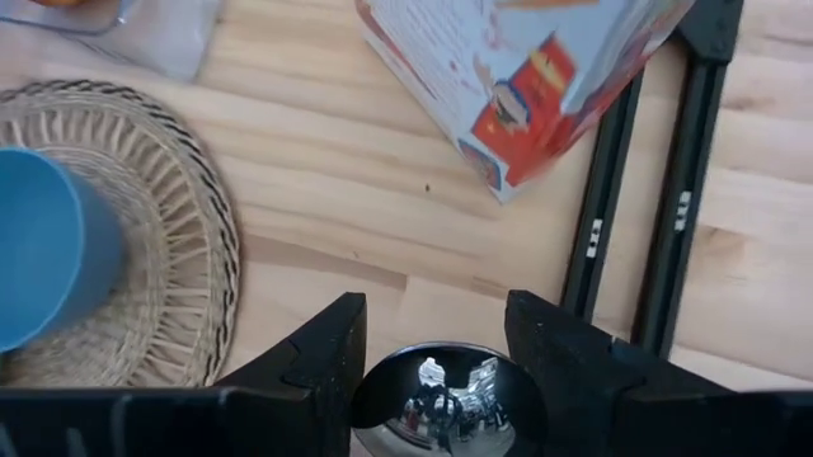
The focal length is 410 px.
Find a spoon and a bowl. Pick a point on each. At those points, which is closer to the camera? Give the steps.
Spoon: pixel (447, 400), depth ≈ 8.2 cm
Bowl: pixel (60, 230), depth ≈ 35.3 cm
Depths: 8.2 < 35.3
Closer to the camera: spoon
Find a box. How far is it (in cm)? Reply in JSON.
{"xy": [515, 67], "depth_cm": 18.2}
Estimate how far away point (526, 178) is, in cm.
26.8
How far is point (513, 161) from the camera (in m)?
0.249
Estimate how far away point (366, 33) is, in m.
0.351
